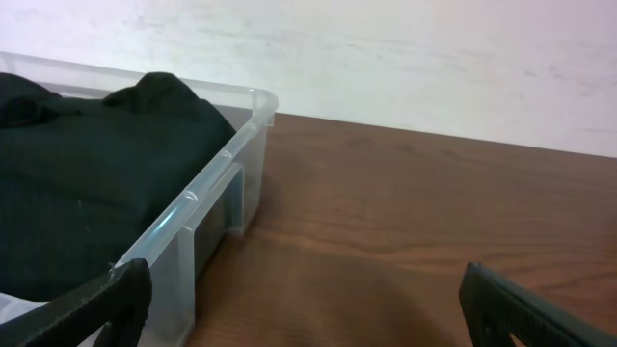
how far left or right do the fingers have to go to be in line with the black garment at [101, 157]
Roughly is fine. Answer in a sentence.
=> The sideways correction needed to align the end effector with the black garment at [101, 157] is 14 centimeters left.
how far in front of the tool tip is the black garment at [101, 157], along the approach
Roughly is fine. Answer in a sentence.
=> For the fingertips to be even with the black garment at [101, 157], the arm must advance 13 centimeters.
